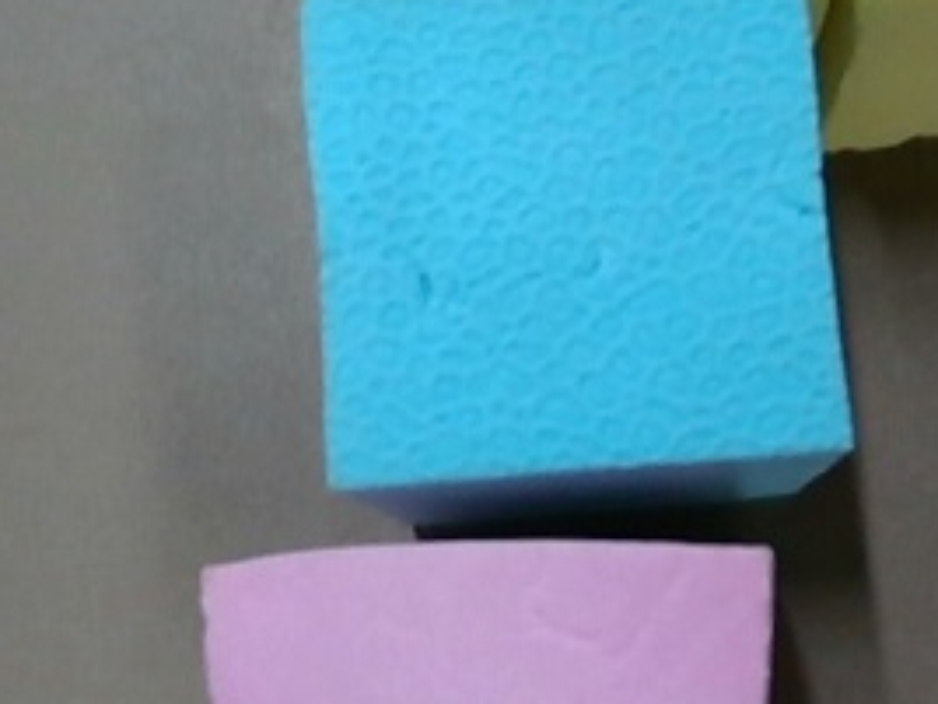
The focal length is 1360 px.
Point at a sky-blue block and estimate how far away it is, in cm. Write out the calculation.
Position in the image: (561, 162)
Edges: (324, 261), (823, 218)
Apparent size = √((823 - 324)² + (261 - 218)²) = 501 px
Real size ≈ 5.6 cm
Depth = focal length × real size / apparent size = 1360 × 5.6 / 501 = 15.2 cm
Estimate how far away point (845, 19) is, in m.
0.171
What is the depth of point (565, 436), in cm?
14.7
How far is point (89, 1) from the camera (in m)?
0.227
